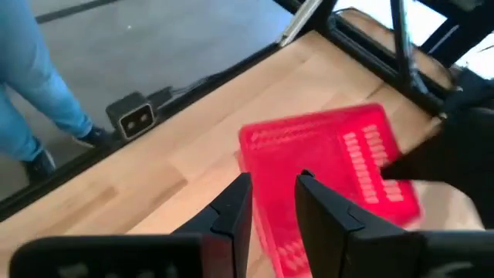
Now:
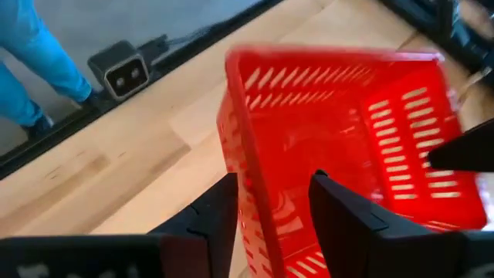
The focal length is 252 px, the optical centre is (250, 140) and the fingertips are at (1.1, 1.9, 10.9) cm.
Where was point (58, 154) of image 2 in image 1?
[71, 187]
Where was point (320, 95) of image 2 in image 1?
[301, 135]
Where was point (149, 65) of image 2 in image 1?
[155, 110]
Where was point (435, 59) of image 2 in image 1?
[380, 108]
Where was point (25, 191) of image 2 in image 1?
[39, 220]
